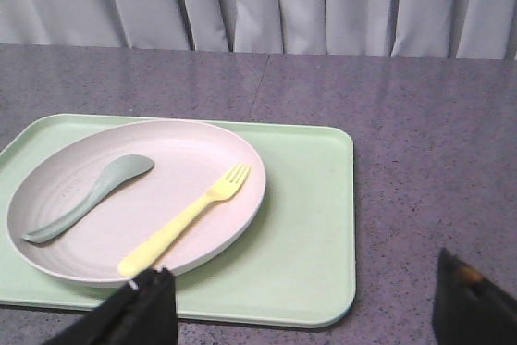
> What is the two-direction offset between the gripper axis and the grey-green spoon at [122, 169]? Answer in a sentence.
Go 17.7 centimeters left and 8.7 centimeters down.
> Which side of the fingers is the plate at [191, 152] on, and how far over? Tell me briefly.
Just about 11.6 centimeters left.
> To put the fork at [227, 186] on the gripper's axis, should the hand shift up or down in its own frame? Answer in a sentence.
The gripper should go down.
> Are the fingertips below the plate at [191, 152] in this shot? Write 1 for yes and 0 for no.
1.
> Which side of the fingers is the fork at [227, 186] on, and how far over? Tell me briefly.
Just about 7.1 centimeters left.
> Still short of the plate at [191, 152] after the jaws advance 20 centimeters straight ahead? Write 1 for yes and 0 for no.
1
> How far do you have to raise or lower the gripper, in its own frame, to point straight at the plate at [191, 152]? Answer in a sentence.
You'd move 8.2 centimeters down.
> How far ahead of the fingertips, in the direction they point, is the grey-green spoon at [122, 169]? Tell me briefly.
About 33.2 centimeters, forward only.
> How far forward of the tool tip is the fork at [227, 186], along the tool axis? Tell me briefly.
32.0 centimeters or so.
